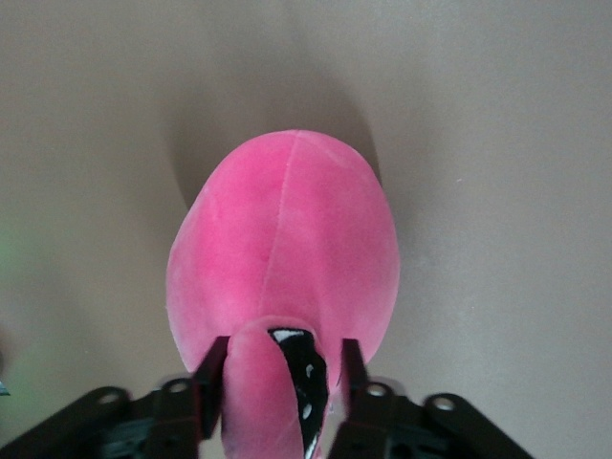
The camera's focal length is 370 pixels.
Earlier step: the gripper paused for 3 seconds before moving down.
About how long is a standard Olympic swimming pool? 50 metres
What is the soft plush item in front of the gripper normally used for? It is normally used for playing with or cuddling.
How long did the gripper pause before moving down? 3 seconds
which one closer to camera, the toy located at (x=287, y=240) or point (x=62, y=21)? The toy located at (x=287, y=240)
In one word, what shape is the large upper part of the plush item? Oval
What depth would a depth sensor at the camera report for point (x=18, y=83)? 26.6 cm
what depth is point (x=335, y=309) at 17.2 cm
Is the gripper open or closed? The gripper is open, with a gap between its two jaws.
dist point (x=50, y=76) to point (x=18, y=83)? 2.9 cm
